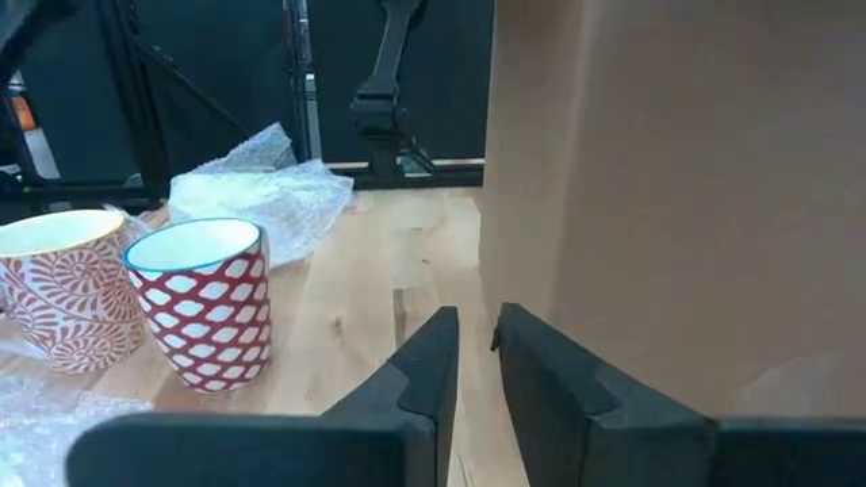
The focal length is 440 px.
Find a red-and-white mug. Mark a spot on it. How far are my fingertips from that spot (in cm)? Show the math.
Where the fingertips would meet: pixel (477, 320), depth: about 10.9 cm
Red-and-white mug: pixel (203, 305), depth: about 27.6 cm
Forward = object depth - fingertip depth = 27.6 - 10.9 = 16.7 cm
Right of the fingertips: about -15.6 cm
Down from the fingertips: about 1.9 cm
Straight-line distance = sqrt(forward^2 + right^2 + down^2) = sqrt(16.7^2 + (-15.6)^2 + 1.9^2) = 22.9 cm
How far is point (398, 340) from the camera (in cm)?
36.8
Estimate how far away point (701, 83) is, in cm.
16.3
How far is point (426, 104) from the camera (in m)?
0.806
